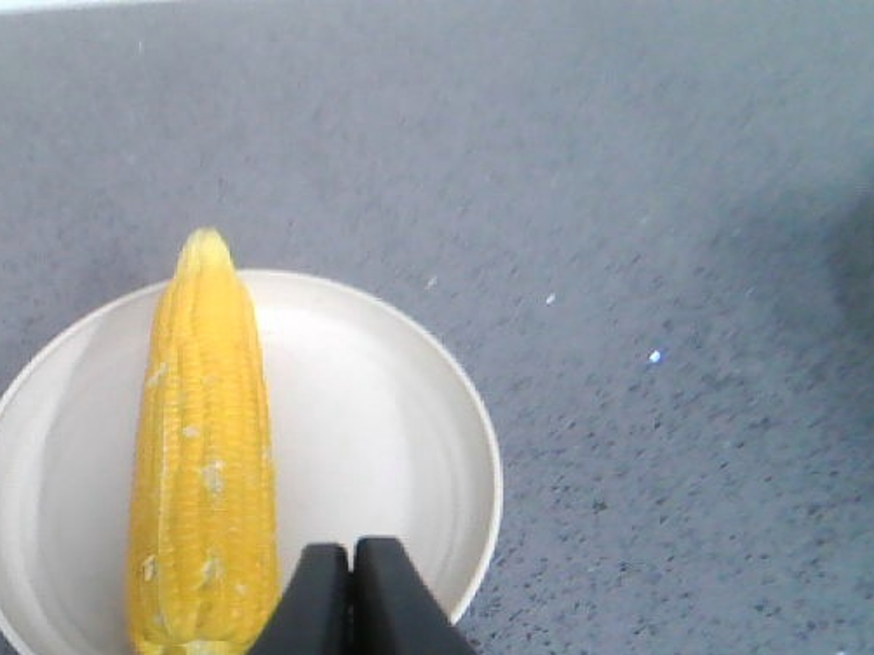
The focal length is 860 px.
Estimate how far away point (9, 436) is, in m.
0.333
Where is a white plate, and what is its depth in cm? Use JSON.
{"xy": [380, 425], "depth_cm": 35.6}
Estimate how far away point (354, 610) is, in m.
0.107
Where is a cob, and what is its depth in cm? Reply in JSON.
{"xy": [202, 561], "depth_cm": 27.6}
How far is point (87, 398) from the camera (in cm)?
35.4
